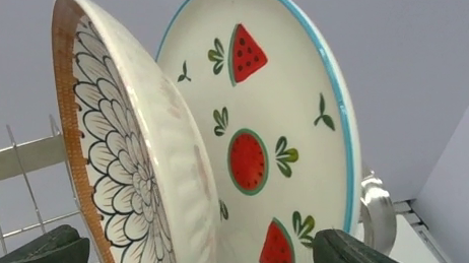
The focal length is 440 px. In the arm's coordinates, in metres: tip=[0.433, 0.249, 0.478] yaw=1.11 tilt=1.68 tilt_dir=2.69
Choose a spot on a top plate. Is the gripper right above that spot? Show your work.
Top plate: pixel (244, 53)
Spot straight below the gripper: (196, 260)
Error right in the image ~ 0.025 m
Error up in the image ~ 0.139 m
Image right, in the arm's axes = (cos(yaw), sin(yaw)) = (cos(1.11), sin(1.11)) = (0.445, 0.896)
Image up, in the arm's axes = (-sin(yaw), cos(yaw)) = (-0.896, 0.445)
Move = error right * image right + error up * image up = 0.025 * (0.445, 0.896) + 0.139 * (-0.896, 0.445) = (-0.113, 0.084) m
Goal = tip + move = (0.433, 0.249) + (-0.113, 0.084) = (0.320, 0.333) m
Distance to move = sqrt((-0.113)**2 + 0.084**2) = 0.141 m
Lined up (within 0.02 m)? 0.141 >= 0.02, so no
